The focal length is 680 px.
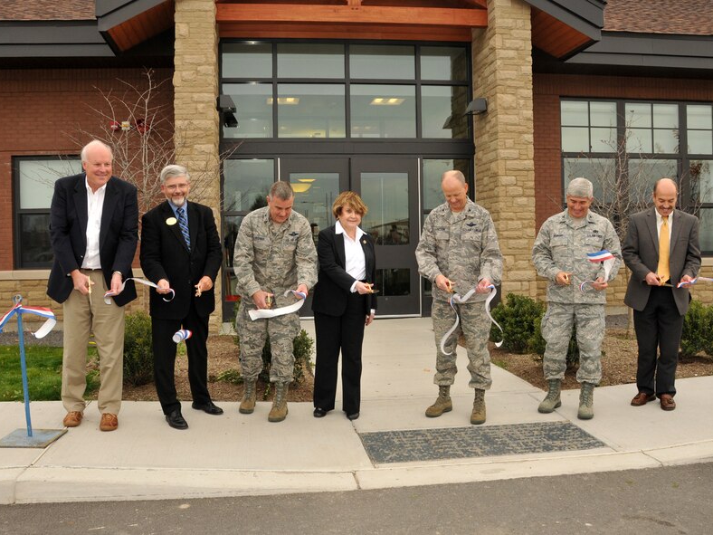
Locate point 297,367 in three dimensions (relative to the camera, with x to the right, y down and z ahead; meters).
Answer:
(-0.55, 0.94, 6.35)

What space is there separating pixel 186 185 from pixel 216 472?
222 cm

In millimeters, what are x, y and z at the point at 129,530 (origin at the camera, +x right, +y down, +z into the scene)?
(-1190, 1377, 3575)

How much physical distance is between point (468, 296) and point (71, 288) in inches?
115

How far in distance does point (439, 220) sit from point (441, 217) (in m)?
0.03

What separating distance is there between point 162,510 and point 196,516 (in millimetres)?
234

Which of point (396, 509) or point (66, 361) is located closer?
point (396, 509)

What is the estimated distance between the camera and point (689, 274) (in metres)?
5.64

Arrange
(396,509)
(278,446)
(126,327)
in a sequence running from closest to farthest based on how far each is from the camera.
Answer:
(396,509) < (278,446) < (126,327)

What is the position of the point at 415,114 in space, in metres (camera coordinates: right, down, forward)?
(0.98, -2.53, 11.21)

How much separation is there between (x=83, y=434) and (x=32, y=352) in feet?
13.2

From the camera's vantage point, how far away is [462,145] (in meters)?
11.2

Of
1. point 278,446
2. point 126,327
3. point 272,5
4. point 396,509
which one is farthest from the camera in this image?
point 272,5

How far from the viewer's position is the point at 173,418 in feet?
16.8

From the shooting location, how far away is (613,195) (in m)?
11.3

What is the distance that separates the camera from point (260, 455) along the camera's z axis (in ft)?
14.8

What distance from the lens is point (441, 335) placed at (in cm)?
542

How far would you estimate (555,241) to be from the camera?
5543 millimetres

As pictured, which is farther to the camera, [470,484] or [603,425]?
[603,425]

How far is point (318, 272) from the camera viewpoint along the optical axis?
556 cm

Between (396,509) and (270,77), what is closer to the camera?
(396,509)

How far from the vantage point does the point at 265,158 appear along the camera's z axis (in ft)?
35.5

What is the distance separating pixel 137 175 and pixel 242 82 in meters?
2.24
